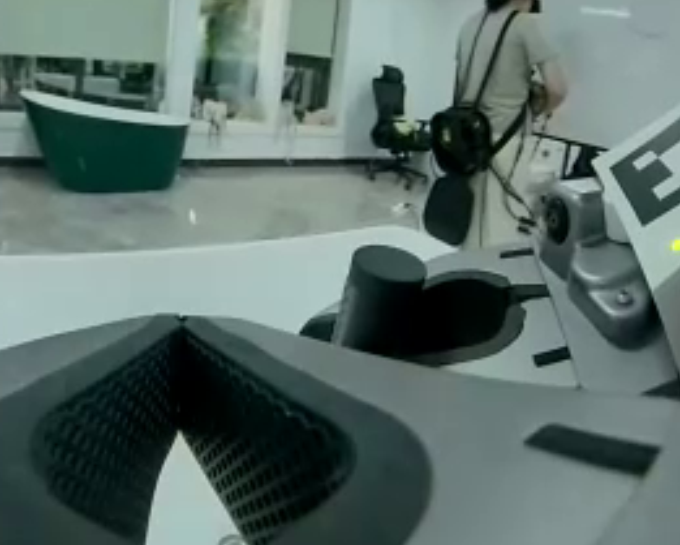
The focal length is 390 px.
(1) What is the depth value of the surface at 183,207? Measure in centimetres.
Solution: About 253.7 cm.
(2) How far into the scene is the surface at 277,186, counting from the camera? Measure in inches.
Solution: 131.6 in or so.
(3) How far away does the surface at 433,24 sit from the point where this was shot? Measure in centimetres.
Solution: Estimated at 443.1 cm.
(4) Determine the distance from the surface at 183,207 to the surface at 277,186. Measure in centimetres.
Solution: That's roughly 101.1 cm.
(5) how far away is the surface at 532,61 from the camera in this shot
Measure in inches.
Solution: 59.0 in or so.
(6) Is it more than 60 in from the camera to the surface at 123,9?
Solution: yes
